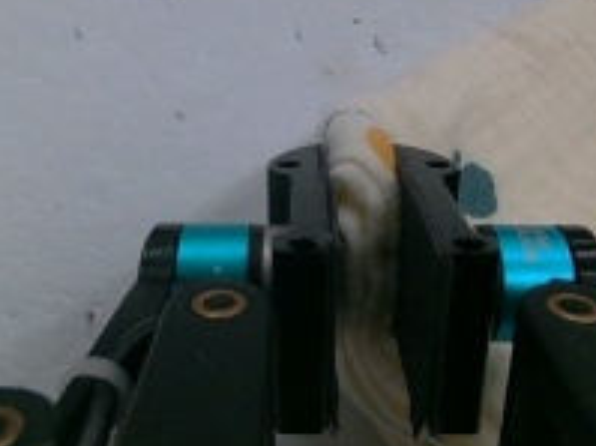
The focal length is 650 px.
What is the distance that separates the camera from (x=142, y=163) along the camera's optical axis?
13.5cm

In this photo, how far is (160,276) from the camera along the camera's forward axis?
0.081 metres

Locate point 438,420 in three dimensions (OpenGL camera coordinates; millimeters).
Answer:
(17, -24, -82)

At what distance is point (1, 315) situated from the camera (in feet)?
0.379

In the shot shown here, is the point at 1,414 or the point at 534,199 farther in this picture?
the point at 534,199

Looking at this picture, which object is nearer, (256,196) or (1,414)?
(1,414)

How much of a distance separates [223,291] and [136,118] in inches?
3.06

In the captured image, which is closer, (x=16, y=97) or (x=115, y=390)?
(x=115, y=390)

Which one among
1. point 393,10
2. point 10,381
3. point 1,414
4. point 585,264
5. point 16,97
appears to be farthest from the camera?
point 393,10

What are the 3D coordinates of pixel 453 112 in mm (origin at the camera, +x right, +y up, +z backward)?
(35, 25, -146)

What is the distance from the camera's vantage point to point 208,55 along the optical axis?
151 millimetres

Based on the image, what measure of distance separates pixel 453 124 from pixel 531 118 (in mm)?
24

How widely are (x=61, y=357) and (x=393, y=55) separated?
10.5cm

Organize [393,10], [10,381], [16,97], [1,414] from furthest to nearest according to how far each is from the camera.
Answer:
[393,10], [16,97], [10,381], [1,414]

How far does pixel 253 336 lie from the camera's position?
0.066 metres

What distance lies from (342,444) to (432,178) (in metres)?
0.045

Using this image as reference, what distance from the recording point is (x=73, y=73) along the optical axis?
141 millimetres

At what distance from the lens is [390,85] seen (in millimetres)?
155

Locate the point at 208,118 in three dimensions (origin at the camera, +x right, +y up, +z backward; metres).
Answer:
(-0.020, 0.023, -0.143)

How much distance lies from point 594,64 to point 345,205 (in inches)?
4.17

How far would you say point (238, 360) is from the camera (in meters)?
0.062

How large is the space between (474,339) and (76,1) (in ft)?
0.401

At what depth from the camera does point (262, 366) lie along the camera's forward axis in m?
0.062
